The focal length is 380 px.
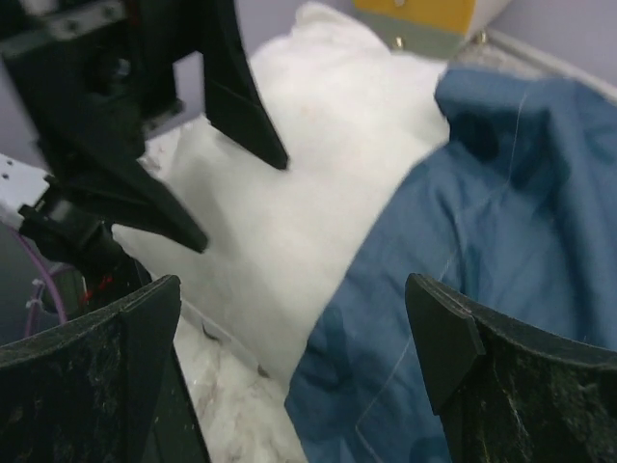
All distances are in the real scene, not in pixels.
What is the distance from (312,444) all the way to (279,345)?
6.5 centimetres

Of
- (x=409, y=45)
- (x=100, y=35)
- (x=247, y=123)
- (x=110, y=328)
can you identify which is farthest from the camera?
(x=409, y=45)

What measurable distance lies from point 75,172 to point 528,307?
0.24m

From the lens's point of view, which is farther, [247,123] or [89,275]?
[89,275]

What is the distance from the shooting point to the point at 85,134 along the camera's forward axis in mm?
171

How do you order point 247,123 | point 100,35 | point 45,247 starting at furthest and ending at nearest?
point 45,247 → point 247,123 → point 100,35

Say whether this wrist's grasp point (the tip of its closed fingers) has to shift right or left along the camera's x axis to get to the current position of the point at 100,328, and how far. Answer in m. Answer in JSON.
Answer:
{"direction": "left", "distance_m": 0.044}

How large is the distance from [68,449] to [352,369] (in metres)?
0.15

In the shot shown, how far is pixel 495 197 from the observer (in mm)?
211

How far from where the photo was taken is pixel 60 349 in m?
0.08

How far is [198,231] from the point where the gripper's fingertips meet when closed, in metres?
0.08

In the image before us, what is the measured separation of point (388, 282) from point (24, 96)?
0.615 ft

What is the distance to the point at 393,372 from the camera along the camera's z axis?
0.656 feet

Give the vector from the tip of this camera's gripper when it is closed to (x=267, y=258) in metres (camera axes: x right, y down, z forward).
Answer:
(-0.021, -0.002, 0.096)

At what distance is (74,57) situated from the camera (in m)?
0.18

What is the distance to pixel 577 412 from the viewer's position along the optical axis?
58 mm

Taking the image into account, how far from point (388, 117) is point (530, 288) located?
146 millimetres

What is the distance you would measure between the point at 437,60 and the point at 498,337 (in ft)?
2.18

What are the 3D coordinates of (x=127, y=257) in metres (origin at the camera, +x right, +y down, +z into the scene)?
(-0.260, 0.034, 0.537)

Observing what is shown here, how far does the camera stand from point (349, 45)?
331mm

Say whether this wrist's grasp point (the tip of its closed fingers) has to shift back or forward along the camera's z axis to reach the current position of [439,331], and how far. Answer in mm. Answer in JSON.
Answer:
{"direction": "back", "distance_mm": 35}

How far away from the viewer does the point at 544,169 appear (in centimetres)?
19.1

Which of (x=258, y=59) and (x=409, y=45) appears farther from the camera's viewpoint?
(x=409, y=45)

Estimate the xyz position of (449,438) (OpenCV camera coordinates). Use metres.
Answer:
(0.040, 0.058, 0.107)

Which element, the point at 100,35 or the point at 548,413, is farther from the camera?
the point at 100,35

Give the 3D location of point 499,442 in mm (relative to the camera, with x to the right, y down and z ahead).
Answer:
(40, 45, 80)

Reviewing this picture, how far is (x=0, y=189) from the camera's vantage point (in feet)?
1.29
